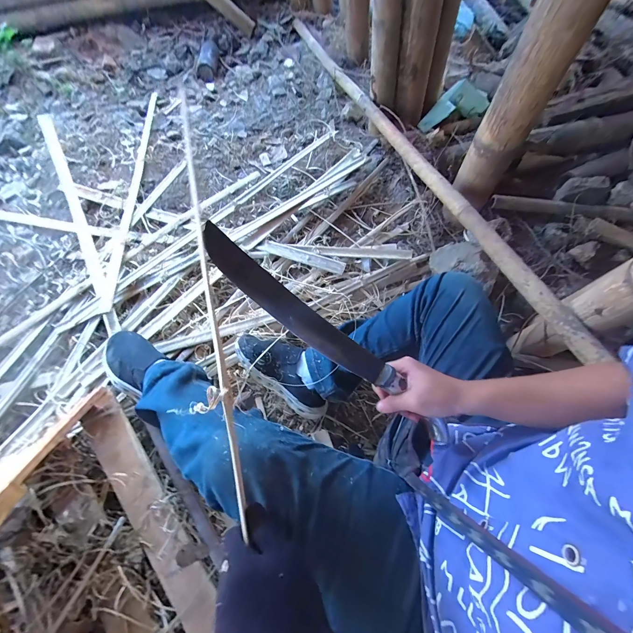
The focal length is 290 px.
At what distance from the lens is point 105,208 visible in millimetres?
914

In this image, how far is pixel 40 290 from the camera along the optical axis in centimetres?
83.2

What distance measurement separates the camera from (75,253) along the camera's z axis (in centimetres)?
86.6

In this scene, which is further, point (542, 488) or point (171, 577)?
point (171, 577)

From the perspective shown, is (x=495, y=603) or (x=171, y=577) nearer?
(x=495, y=603)

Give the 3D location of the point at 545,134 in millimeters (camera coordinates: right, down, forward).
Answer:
(689, -547, 869)

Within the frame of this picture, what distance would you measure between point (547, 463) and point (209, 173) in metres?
1.15

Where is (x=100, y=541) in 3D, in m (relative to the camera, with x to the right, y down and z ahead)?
(-0.407, 0.425, 0.546)

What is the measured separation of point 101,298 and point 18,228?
1.539 feet

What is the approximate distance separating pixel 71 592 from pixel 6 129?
58.45 inches

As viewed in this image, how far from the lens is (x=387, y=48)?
835 mm

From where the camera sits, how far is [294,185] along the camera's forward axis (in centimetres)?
99.4

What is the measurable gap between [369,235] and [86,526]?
930 millimetres

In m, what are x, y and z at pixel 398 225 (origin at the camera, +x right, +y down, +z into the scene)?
(0.250, -0.279, 0.883)

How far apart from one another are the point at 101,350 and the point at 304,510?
2.197ft

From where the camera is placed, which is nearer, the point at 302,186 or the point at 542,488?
the point at 542,488

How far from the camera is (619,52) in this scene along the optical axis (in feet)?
3.40

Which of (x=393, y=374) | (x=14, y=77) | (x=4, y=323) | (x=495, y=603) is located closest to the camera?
(x=495, y=603)

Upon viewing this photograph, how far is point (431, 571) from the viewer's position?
321mm

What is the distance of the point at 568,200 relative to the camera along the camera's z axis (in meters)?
0.88

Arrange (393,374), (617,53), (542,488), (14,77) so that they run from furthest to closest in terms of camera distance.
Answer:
(14,77)
(617,53)
(393,374)
(542,488)

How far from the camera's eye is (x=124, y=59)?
1.26m

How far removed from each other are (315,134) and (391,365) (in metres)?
1.06
